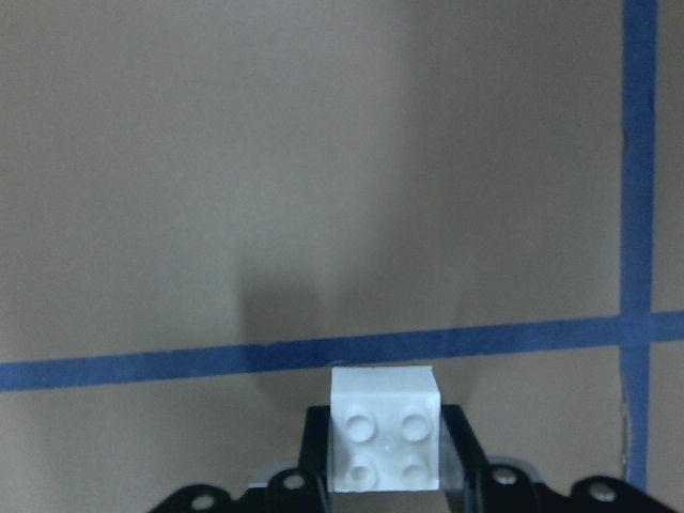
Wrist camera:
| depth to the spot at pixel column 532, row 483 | 4.4 in |
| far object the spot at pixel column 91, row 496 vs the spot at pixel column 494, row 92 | the spot at pixel column 91, row 496 |
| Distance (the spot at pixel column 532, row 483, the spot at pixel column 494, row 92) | 4.2 in |
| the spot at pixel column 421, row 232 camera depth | 6.1 in |
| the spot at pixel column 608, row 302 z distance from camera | 6.3 in |
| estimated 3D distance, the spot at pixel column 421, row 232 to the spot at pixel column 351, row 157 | 1.3 in |
